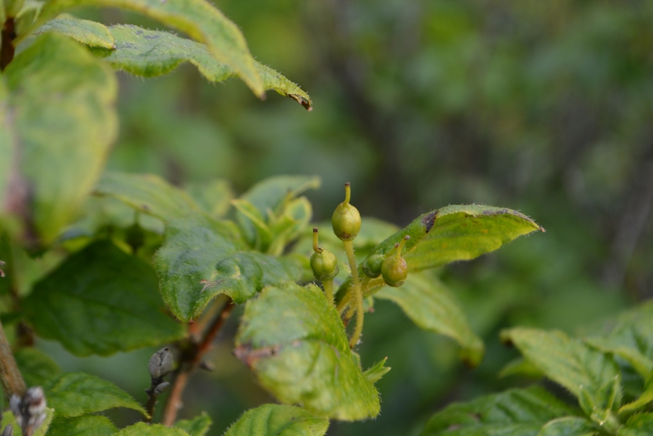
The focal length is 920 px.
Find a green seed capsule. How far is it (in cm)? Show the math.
Location: (346, 218)
Edges: (346, 183), (346, 240)
Span in the image = 240 - 183 = 57 px
True span ≈ 1.2 cm
Depth = focal length * true span / span in the image = 920 * 1.2 / 57 = 19.4 cm
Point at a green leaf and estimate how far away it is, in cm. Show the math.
Location: (179, 51)
Edges: (97, 53), (309, 97)
Span in the image = sqrt((309 - 97)^2 + (97 - 53)^2) = 217 px
True span ≈ 4.7 cm
Depth = focal length * true span / span in the image = 920 * 4.7 / 217 = 19.9 cm
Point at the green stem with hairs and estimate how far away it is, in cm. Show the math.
Location: (355, 293)
Edges: (351, 241), (357, 343)
Span in the image = sqrt((357 - 351)^2 + (343 - 241)^2) = 102 px
True span ≈ 2.2 cm
Depth = focal length * true span / span in the image = 920 * 2.2 / 102 = 19.8 cm
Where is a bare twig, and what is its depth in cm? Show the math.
Location: (193, 363)
Edges: (162, 422), (227, 301)
Span in the image = sqrt((227 - 162)^2 + (422 - 301)^2) = 137 px
True span ≈ 3.6 cm
Depth = focal length * true span / span in the image = 920 * 3.6 / 137 = 24.2 cm
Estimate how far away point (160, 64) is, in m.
0.195
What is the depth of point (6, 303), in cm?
25.7
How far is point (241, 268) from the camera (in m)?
0.203
